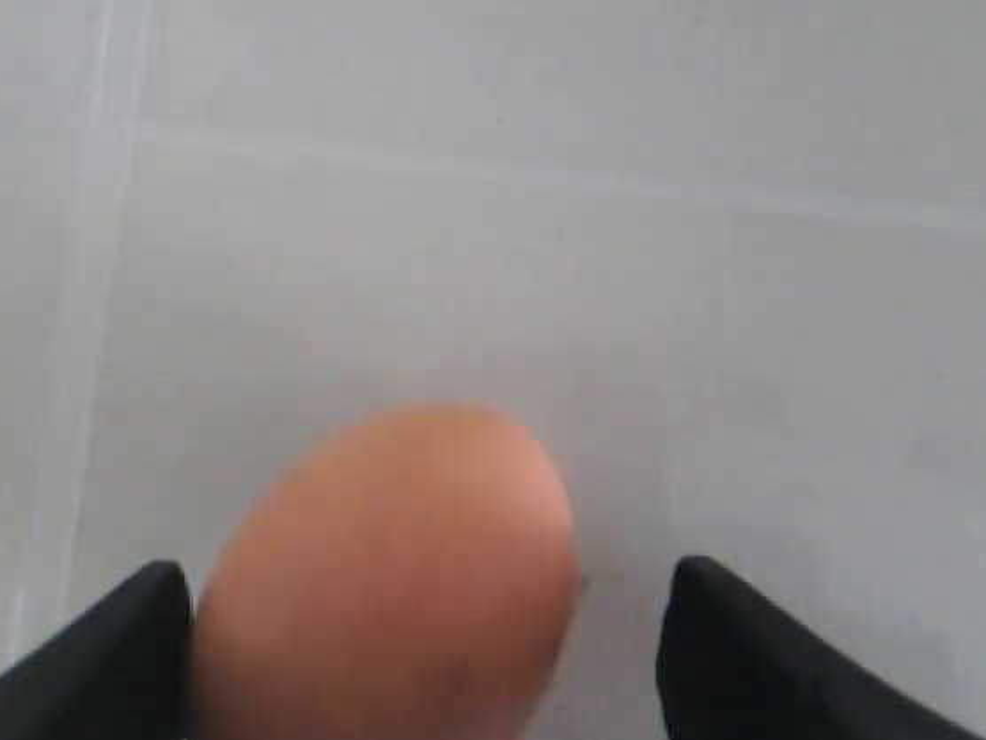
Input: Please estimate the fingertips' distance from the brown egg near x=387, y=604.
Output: 0.022 m
